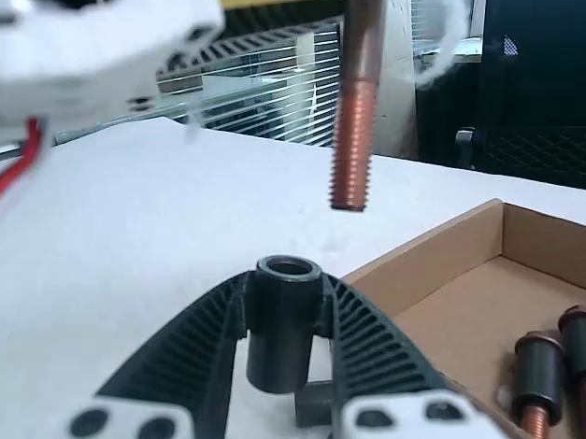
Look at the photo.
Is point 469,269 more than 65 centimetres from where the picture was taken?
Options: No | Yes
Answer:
No
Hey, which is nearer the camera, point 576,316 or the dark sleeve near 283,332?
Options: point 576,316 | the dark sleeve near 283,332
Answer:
the dark sleeve near 283,332
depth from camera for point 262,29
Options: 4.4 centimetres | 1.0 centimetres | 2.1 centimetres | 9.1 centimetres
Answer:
9.1 centimetres
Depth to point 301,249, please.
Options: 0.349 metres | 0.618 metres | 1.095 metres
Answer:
0.349 metres
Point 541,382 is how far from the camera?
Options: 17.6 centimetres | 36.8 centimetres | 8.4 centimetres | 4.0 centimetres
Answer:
17.6 centimetres
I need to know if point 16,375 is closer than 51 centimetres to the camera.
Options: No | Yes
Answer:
Yes
